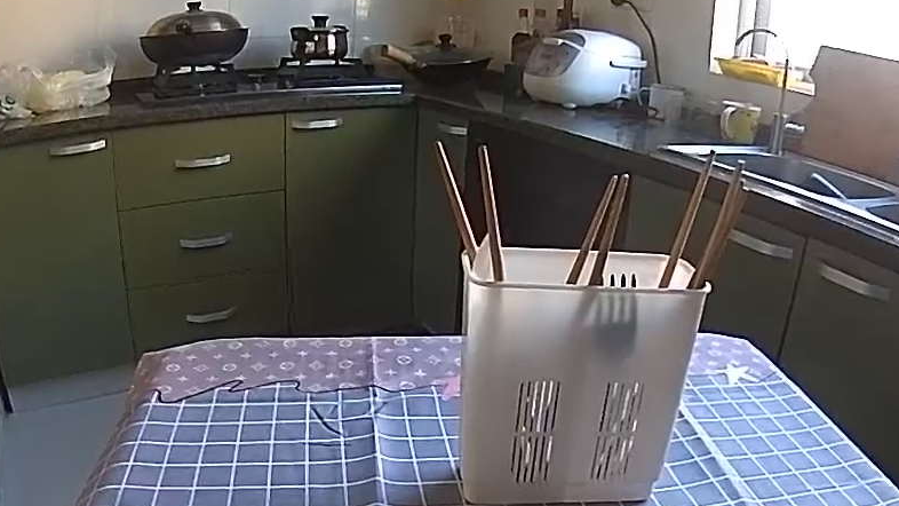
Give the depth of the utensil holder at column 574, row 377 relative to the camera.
That's 0.405 metres.
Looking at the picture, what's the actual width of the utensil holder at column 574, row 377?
0.135 metres, roughly.
